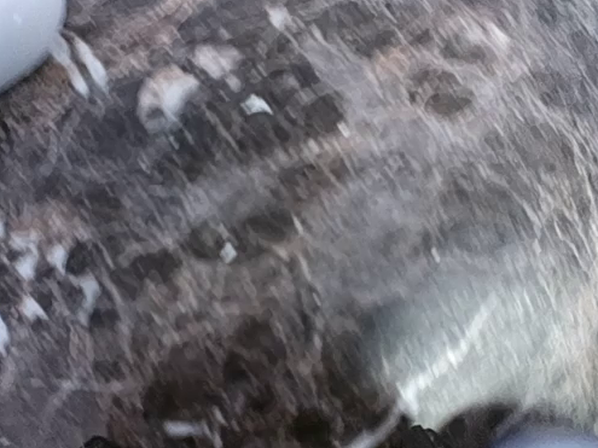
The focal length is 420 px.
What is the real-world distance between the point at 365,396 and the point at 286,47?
0.089 metres

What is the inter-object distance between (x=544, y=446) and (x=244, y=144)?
4.26 inches

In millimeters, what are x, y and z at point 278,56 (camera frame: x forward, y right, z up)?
(97, -4, 41)

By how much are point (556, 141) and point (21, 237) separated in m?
0.150

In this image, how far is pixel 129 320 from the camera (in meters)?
0.091

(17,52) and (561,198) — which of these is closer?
(17,52)

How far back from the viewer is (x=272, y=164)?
0.096 meters

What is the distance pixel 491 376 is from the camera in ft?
0.331

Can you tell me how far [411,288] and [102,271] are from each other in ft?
0.246

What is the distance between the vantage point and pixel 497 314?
4.00 inches

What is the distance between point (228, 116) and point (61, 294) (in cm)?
6.0

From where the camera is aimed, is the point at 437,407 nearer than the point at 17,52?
No

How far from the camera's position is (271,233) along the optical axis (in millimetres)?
95

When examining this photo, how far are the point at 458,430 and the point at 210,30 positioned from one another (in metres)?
0.124

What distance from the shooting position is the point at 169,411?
3.58 inches

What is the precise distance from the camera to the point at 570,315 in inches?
4.12

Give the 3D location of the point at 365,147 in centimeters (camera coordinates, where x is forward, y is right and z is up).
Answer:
(9.8, 1.6, 1.8)

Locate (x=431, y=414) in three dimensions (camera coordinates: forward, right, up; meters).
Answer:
(0.099, 0.036, -0.050)

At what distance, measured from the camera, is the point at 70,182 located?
9.0 centimetres

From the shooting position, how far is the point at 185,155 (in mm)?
93
